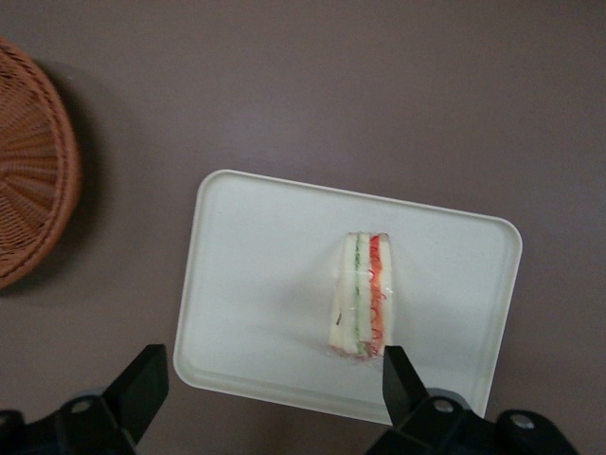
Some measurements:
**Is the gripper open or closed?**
The gripper is open, with a wide gap between its two black fingers.

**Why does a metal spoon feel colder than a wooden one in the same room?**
Metal conducts heat away from your hand faster than wood does.

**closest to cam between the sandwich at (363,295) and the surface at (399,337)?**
Of the surface at (399,337) and the sandwich at (363,295), the one nearer the lens is the sandwich at (363,295).

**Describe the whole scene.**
A white rectangular tray with rounded corners lies at a slight tilt on a plain grey-brown surface, holding a wrapped sandwich with green and red filling. Part of a round, reddish-brown woven basket shows at the left edge. Two black gripper fingers reach in from the bottom of the view.

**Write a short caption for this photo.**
Gripper above a wrapped sandwich on a tray

